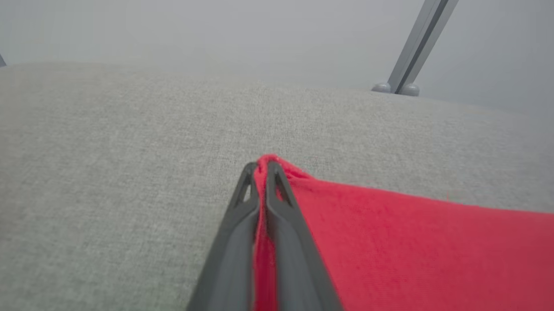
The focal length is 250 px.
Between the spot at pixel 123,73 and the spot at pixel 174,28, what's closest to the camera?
the spot at pixel 123,73

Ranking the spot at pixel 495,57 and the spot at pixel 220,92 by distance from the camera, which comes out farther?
the spot at pixel 495,57

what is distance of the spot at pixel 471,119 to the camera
approx. 24.3 centimeters

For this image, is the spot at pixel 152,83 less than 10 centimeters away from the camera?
nope

